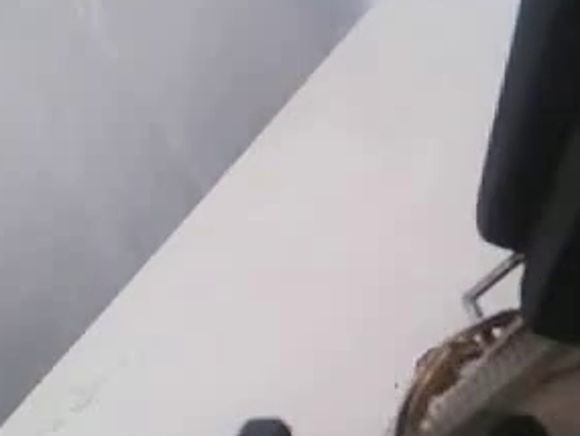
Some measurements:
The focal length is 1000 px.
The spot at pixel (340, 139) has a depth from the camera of 60 cm.
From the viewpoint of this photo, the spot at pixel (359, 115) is 62 cm away.
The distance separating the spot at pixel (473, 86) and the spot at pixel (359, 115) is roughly 7 cm.
